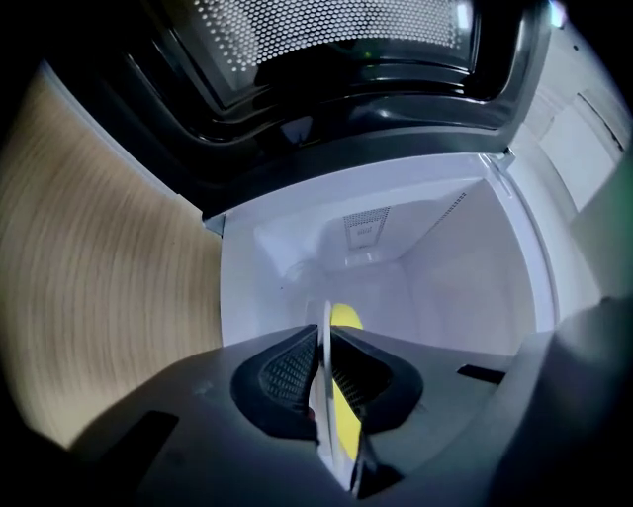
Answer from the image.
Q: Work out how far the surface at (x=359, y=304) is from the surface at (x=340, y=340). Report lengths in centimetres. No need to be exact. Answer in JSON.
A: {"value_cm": 19}
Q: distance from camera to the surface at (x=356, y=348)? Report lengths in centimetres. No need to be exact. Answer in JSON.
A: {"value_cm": 7}
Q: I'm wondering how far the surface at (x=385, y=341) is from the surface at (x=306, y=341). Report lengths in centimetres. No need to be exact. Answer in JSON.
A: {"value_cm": 5}
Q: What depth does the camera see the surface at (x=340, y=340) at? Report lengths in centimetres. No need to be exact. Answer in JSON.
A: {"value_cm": 8}
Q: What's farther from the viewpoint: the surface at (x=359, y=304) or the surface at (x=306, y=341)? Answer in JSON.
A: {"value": "surface at (x=359, y=304)"}
